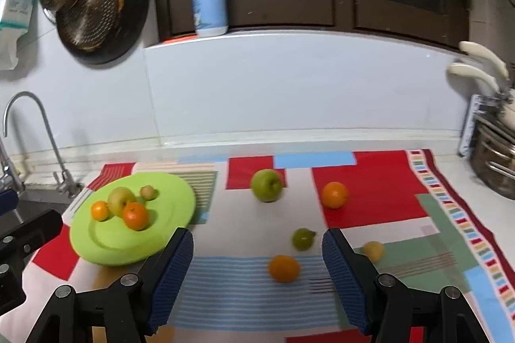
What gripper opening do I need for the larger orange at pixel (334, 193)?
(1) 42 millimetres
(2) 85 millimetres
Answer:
(1) 42 millimetres
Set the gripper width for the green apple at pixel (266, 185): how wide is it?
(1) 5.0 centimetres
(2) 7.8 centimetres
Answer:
(1) 5.0 centimetres
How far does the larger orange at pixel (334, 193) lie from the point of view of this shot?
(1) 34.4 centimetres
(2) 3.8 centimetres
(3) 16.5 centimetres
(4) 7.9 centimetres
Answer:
(1) 34.4 centimetres
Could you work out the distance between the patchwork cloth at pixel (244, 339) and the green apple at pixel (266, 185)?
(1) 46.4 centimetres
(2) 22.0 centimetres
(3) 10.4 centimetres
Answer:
(2) 22.0 centimetres
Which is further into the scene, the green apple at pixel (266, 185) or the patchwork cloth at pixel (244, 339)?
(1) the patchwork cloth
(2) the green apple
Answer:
(2) the green apple
